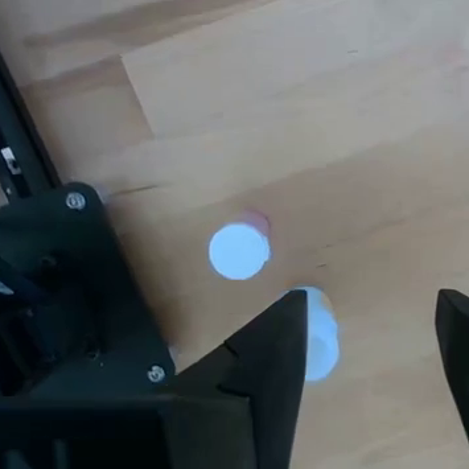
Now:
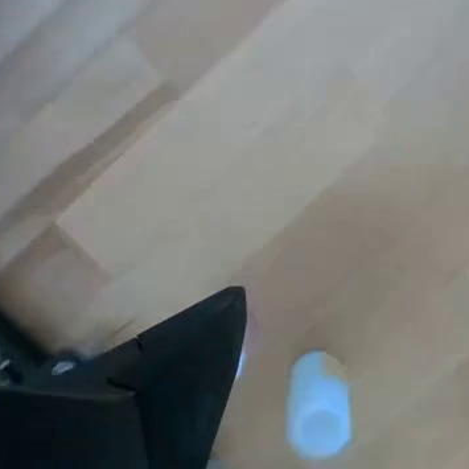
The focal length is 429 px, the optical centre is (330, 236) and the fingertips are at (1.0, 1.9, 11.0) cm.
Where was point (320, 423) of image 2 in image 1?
[316, 348]
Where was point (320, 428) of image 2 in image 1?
[315, 353]
